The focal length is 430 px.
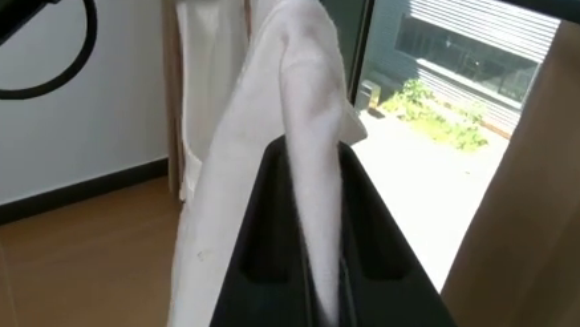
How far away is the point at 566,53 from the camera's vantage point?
430 millimetres

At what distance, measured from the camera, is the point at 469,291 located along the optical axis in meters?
0.579

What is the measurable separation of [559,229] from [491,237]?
0.077 metres

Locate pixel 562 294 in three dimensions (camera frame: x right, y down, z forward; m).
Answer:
(0.308, 0.148, 0.489)

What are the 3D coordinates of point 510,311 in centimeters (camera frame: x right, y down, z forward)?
(27.9, 18.7, 54.6)

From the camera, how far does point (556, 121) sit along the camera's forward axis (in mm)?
453

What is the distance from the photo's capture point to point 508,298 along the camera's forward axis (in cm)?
54.3

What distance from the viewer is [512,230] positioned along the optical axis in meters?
0.516

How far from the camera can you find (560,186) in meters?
0.467

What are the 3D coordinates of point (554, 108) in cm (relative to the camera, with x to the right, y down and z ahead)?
(27.5, -5.7, 45.2)

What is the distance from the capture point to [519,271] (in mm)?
524

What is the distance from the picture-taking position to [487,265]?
21.63 inches

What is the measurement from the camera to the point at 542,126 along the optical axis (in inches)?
18.28
